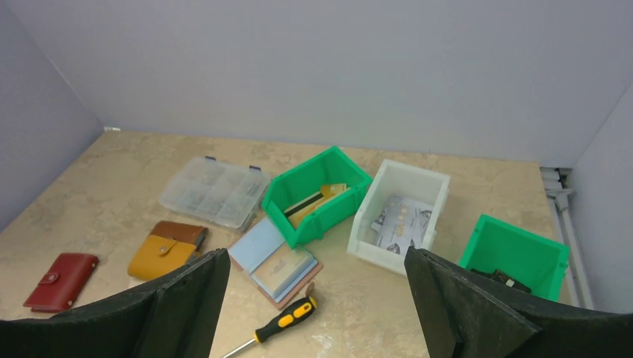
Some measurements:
1. Would you say the screwdriver is less than 50cm from the gripper's fingertips?
Yep
